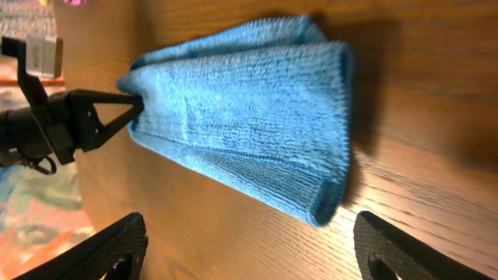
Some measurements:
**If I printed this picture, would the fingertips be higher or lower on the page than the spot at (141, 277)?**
Higher.

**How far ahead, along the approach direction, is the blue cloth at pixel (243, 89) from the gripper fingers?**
9.3 cm.

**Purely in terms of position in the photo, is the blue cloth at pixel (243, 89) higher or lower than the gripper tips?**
Higher.

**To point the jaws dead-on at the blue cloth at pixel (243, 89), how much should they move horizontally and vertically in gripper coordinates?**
Left: 0.3 cm, up: 3.1 cm.

